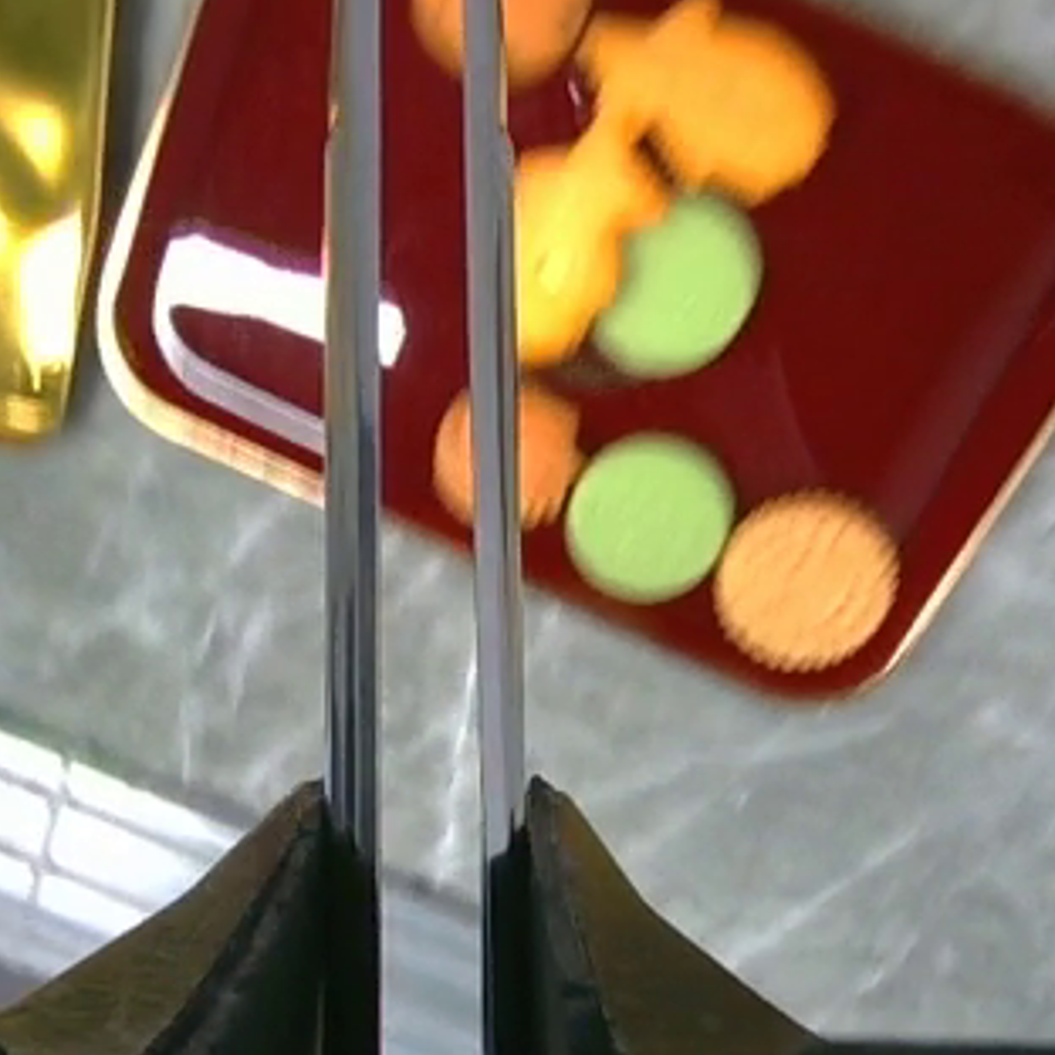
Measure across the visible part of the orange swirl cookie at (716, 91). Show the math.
Real size ~ 5.5 cm
Endpoints: (638, 21), (806, 173)
Size in the image = sqrt((806 - 638)**2 + (173 - 21)**2) = 227 px
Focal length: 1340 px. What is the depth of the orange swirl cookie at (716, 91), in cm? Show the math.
Distance = focal length * real size / size in the image = 1340 * 5.5 / 227 = 32.5 cm
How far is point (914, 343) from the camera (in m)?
0.348
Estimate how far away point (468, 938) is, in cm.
45.1
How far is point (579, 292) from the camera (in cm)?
33.5
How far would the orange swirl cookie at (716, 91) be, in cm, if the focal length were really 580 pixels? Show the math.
Distance = focal length * real size / size in the image = 580 * 5.5 / 227 = 14.1 cm
